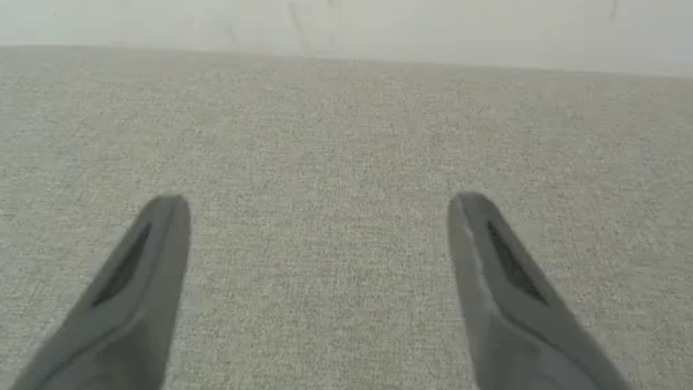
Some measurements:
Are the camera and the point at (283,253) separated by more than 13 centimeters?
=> yes
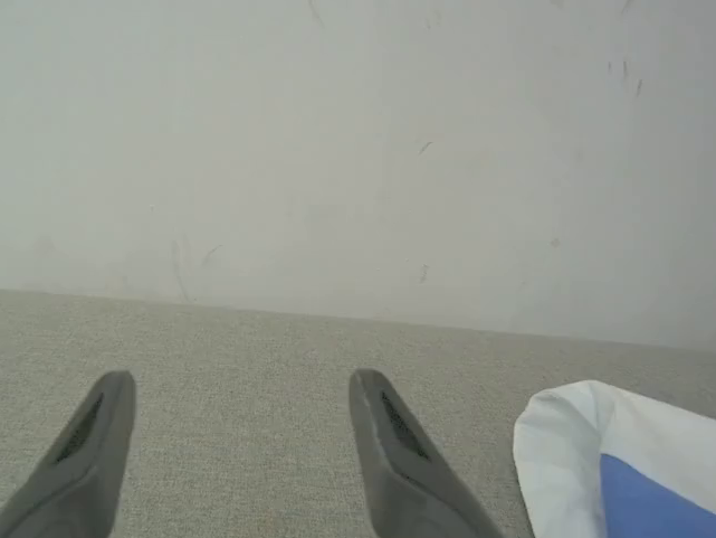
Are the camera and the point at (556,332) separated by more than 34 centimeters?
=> yes
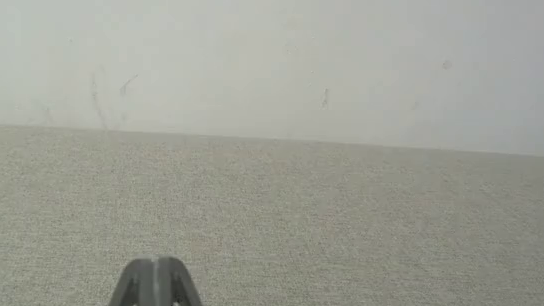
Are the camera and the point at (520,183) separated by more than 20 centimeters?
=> yes
